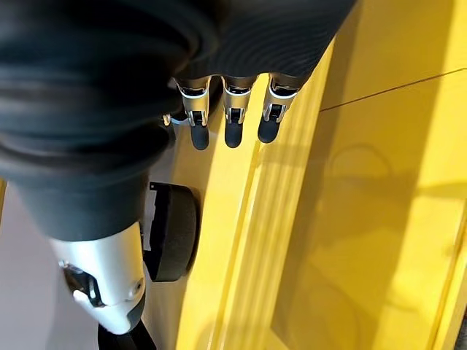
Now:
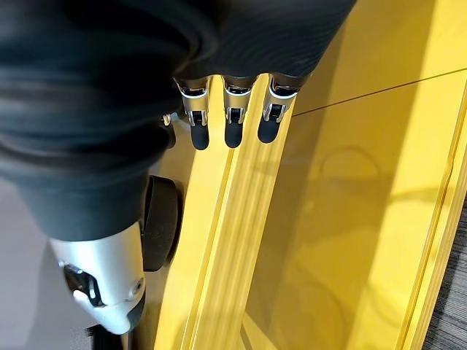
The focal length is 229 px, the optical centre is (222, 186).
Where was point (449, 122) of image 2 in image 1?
out of view
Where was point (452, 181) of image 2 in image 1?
out of view
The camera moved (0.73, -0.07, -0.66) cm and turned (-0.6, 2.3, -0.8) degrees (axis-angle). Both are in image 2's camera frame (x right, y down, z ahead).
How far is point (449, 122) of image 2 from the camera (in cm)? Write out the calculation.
Match in image 1: out of view, so can't triangulate
Depth by eye ≈ 29.7 cm
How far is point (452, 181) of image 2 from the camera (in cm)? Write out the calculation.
Match in image 1: out of view, so can't triangulate
Depth by eye ≈ 27.8 cm
